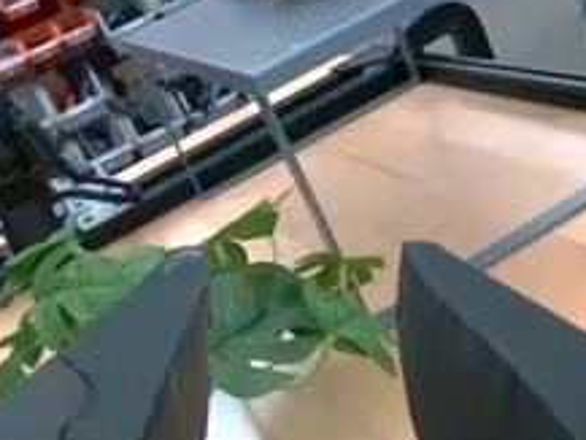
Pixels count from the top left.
Estimate the camera's range to pixel <241, 125>. Report lengths in m. -> 0.824 meters
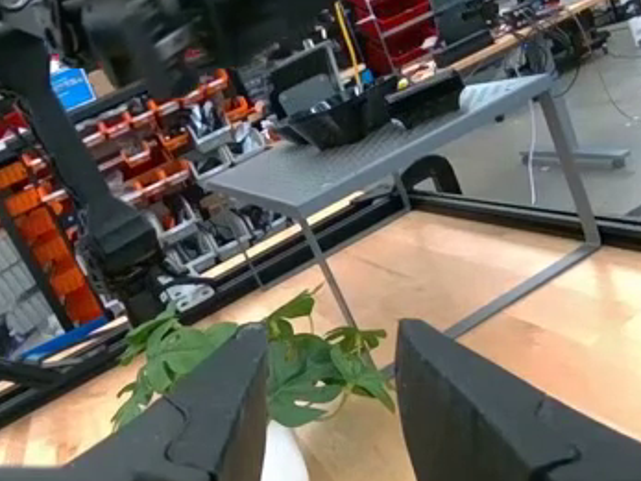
Estimate the camera's range to pixel <63, 24>. Report lengths in m. -> 0.438 meters
